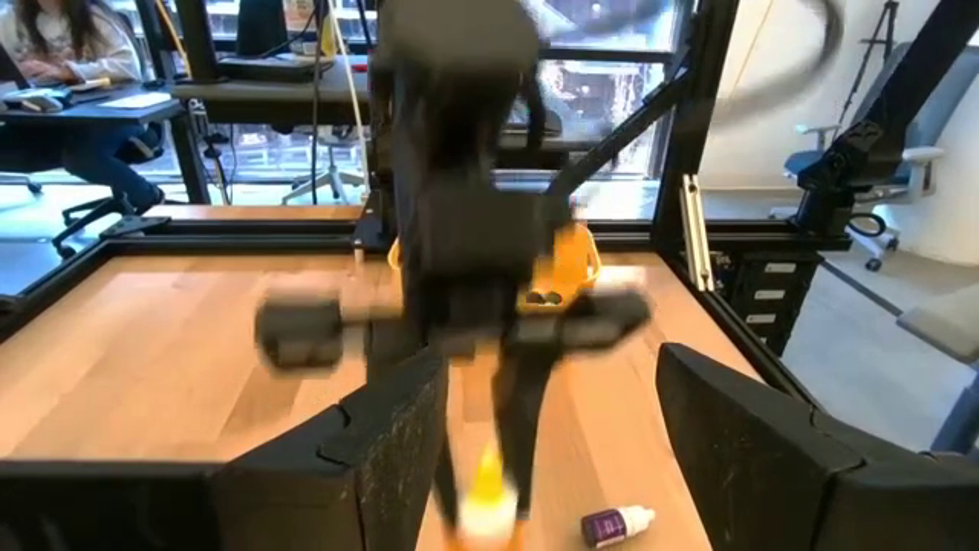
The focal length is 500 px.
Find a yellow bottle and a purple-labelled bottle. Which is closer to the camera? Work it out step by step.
Yellow bottle: pixel (487, 510), depth ≈ 21.1 cm
Purple-labelled bottle: pixel (614, 525), depth ≈ 31.2 cm
Comparison: 21.1 < 31.2
Answer: yellow bottle
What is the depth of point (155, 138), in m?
2.23
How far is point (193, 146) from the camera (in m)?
1.92
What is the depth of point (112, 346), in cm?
45.8
